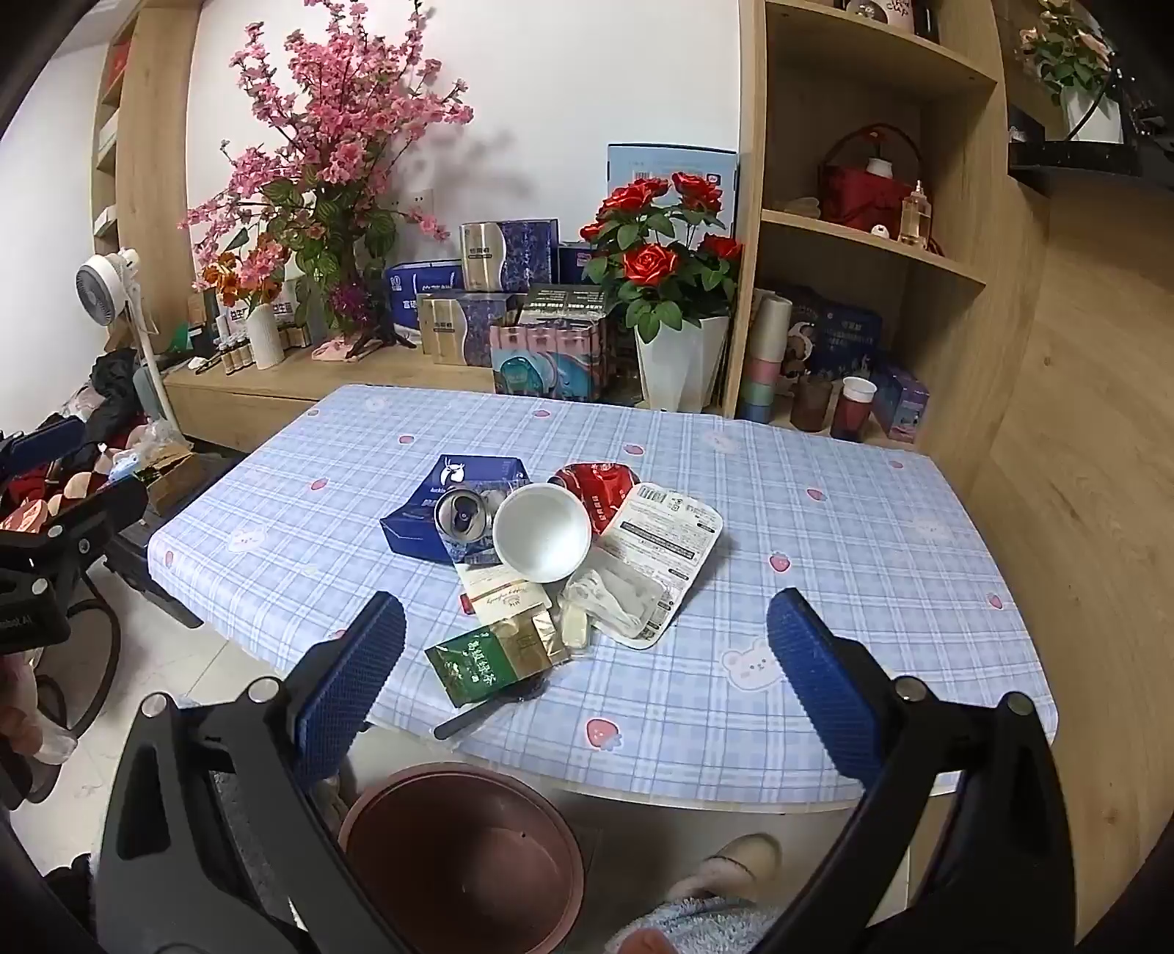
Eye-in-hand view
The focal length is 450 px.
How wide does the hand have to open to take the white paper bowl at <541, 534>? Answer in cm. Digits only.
8.7
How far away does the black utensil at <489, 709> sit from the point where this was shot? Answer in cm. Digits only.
32.3
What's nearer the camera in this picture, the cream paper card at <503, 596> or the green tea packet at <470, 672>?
green tea packet
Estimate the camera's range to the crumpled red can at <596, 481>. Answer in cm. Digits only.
51.1
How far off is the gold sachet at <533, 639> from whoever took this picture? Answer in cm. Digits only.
35.8
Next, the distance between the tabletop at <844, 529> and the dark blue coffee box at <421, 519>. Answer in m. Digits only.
0.512
